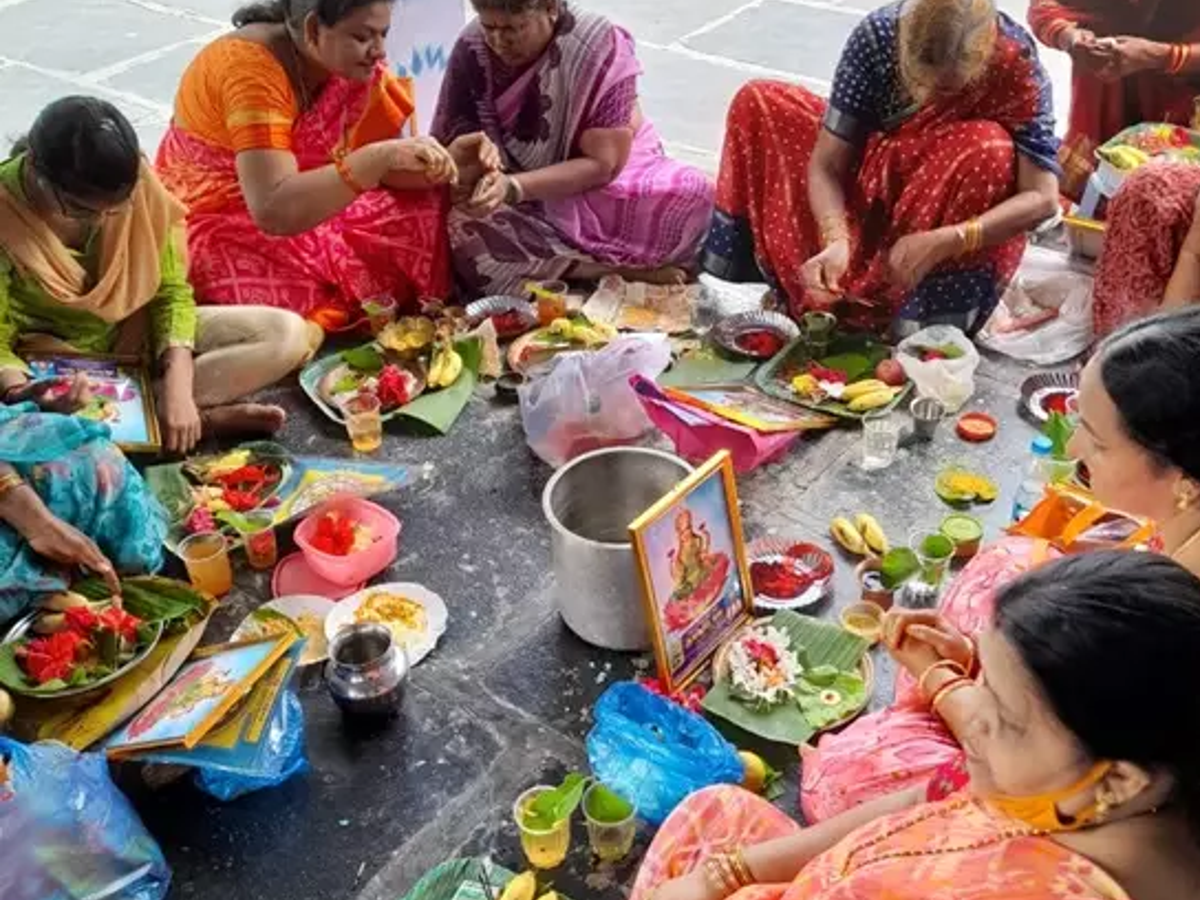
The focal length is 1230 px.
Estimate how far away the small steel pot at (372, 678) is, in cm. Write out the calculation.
Edges: (367, 622), (367, 721)
Real size ≈ 22.4 cm
Size in the image = 721 - 622 = 99 px
Distance from the camera = focal length * real size / size in the image = 1230 * 22.4 / 99 = 278.3 cm
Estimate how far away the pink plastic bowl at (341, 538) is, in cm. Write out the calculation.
Edges: (315, 575), (384, 507)
Real size ≈ 25.1 cm
Size in the image = sqrt((384 - 315)^2 + (575 - 507)^2) = 97 px
Distance from the camera = focal length * real size / size in the image = 1230 * 25.1 / 97 = 318.3 cm
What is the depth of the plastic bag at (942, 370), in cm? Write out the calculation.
Edges: (948, 326), (948, 415)
Real size ≈ 27.8 cm
Size in the image = 415 - 326 = 89 px
Distance from the camera = focal length * real size / size in the image = 1230 * 27.8 / 89 = 384.2 cm
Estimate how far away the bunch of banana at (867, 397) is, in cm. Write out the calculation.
Edges: (846, 408), (901, 389)
Real size ≈ 17.9 cm
Size in the image = sqrt((901 - 846)^2 + (408 - 389)^2) = 58 px
Distance from the camera = focal length * real size / size in the image = 1230 * 17.9 / 58 = 379.6 cm
